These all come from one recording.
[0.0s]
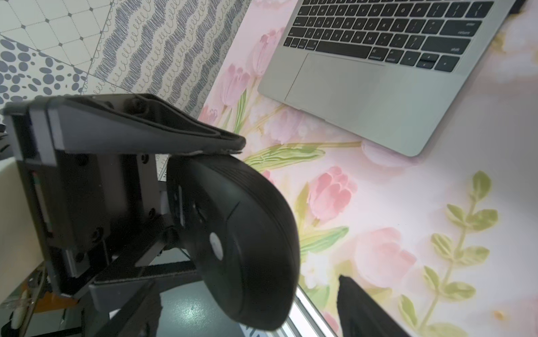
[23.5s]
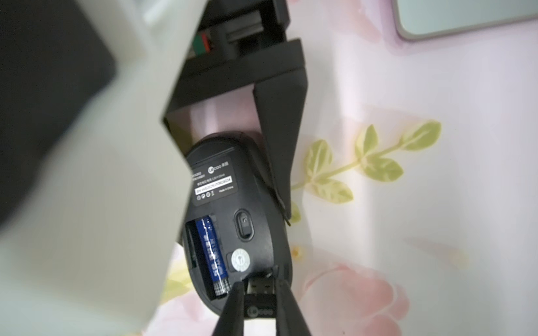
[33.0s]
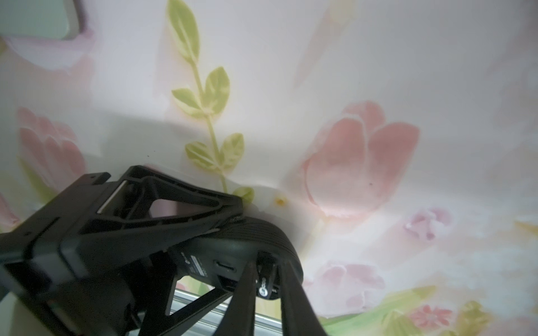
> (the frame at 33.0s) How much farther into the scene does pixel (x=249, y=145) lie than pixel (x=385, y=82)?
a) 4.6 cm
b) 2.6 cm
b
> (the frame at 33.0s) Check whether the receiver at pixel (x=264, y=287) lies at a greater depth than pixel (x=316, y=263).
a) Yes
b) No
b
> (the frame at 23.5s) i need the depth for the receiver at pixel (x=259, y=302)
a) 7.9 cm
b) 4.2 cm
a
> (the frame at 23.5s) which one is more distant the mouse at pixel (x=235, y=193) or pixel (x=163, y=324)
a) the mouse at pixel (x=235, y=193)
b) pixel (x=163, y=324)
b
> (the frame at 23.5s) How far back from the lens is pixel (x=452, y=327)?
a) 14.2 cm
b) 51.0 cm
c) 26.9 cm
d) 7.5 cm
a
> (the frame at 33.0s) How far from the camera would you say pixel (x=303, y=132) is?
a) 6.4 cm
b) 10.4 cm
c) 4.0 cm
b
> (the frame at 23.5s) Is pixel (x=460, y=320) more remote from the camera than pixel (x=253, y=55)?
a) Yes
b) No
a
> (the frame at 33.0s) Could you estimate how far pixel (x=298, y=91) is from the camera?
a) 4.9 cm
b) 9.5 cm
b
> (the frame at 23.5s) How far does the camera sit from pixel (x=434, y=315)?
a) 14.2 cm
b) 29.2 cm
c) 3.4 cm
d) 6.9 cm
a
